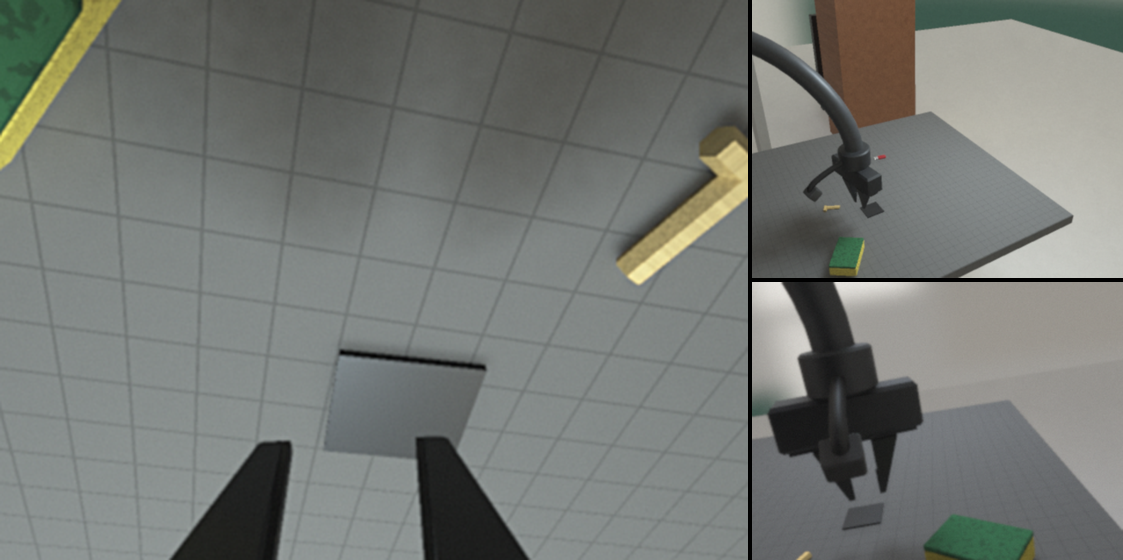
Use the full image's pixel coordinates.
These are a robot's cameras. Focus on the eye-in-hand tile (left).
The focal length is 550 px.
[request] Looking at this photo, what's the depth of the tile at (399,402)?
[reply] About 18.5 cm.
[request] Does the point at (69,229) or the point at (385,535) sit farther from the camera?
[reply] The point at (385,535).
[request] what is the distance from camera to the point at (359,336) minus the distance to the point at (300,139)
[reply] About 3.8 cm.
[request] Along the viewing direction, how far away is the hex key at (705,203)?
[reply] About 13.7 cm.
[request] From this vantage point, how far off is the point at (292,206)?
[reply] About 14.5 cm.
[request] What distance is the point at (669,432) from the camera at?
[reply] About 20.1 cm.
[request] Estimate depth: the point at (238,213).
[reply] About 14.6 cm.
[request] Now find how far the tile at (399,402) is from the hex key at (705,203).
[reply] About 10.7 cm.
